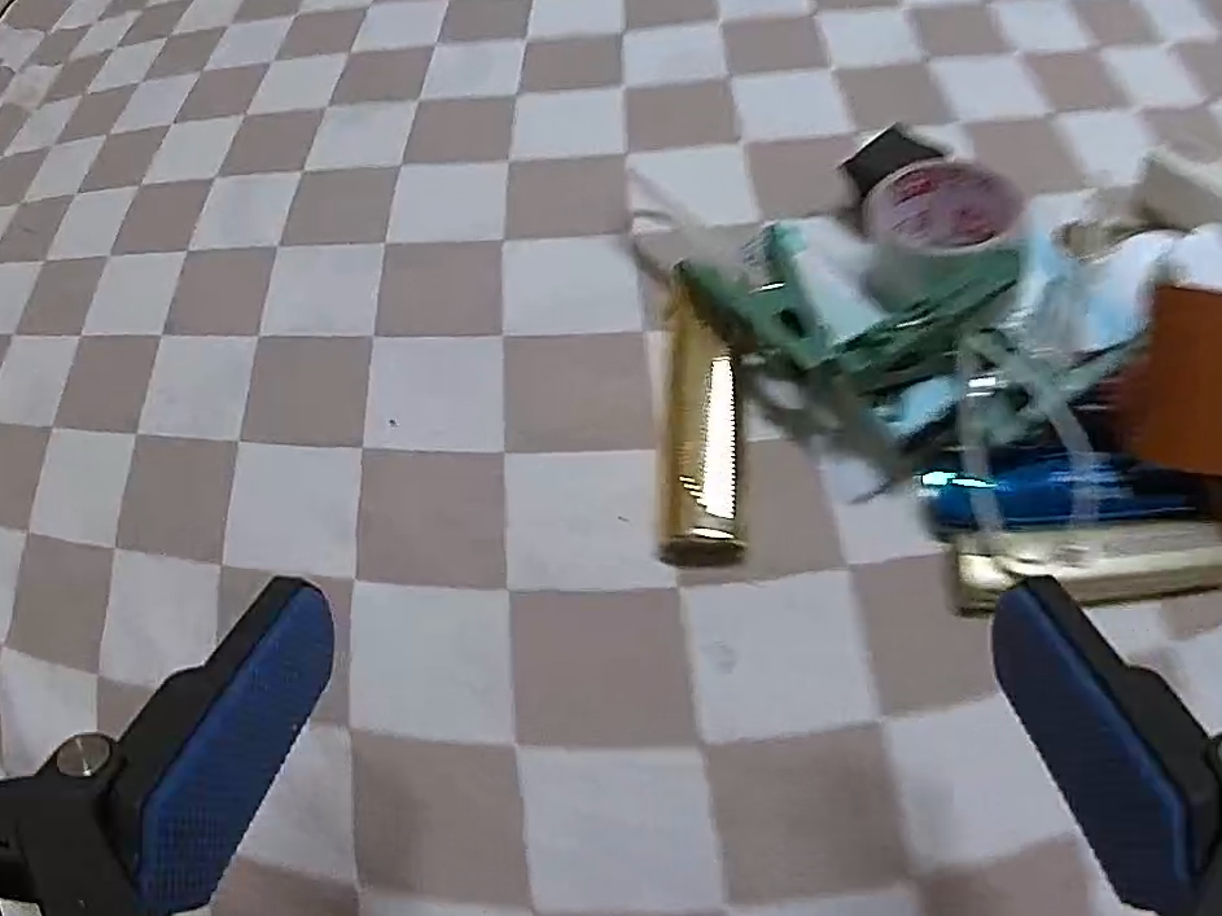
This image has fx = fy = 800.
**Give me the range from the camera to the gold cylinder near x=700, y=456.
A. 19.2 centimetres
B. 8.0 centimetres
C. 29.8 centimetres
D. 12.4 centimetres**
A

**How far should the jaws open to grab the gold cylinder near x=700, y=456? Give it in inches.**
0.8 inches

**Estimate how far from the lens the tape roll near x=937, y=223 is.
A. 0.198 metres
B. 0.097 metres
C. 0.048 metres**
A

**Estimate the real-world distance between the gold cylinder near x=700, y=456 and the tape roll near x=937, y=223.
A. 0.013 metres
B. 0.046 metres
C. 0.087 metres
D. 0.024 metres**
C

